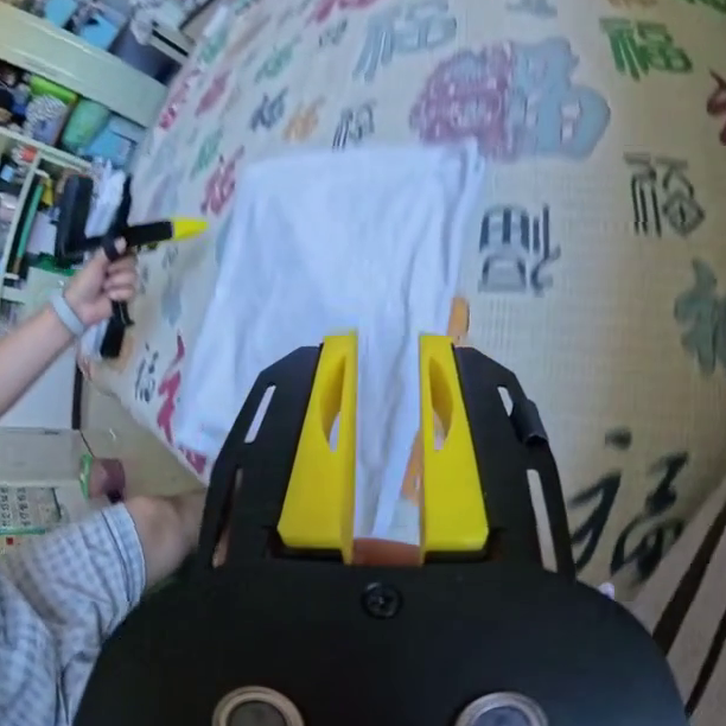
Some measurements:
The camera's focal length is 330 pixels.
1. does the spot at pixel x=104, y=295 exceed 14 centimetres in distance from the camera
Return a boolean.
true
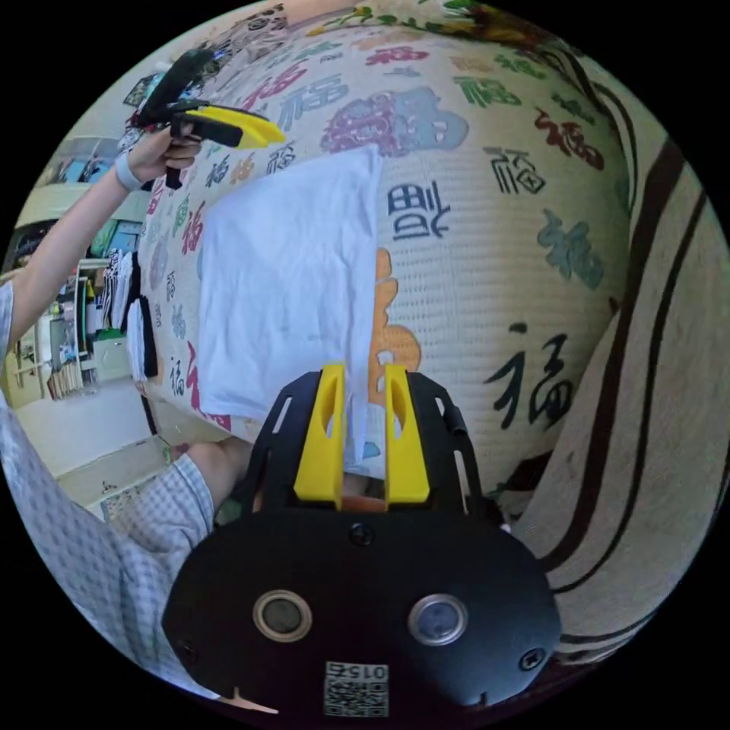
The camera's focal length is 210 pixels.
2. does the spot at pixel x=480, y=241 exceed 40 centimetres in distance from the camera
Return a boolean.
false
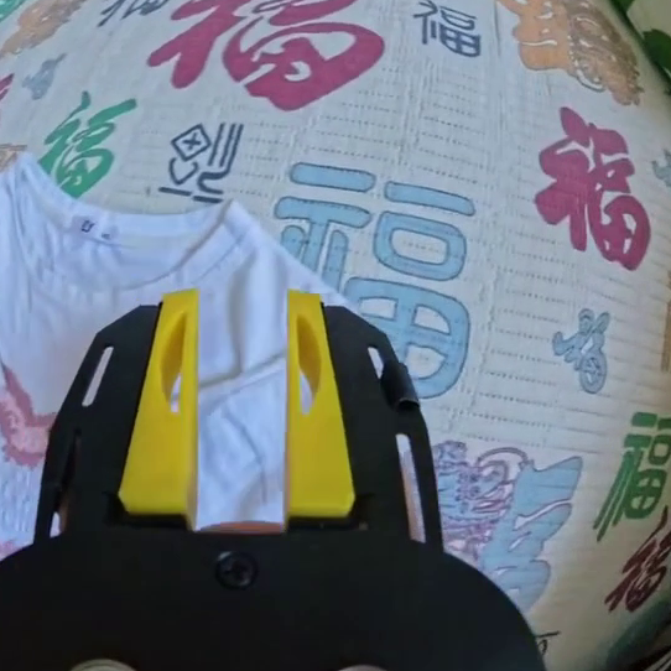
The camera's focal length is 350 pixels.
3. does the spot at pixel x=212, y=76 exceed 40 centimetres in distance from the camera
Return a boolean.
false
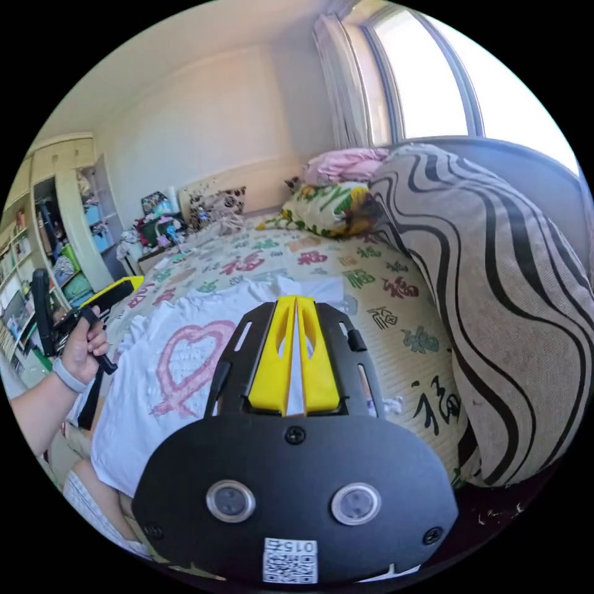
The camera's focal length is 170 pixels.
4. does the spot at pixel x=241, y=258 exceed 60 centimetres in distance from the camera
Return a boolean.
true
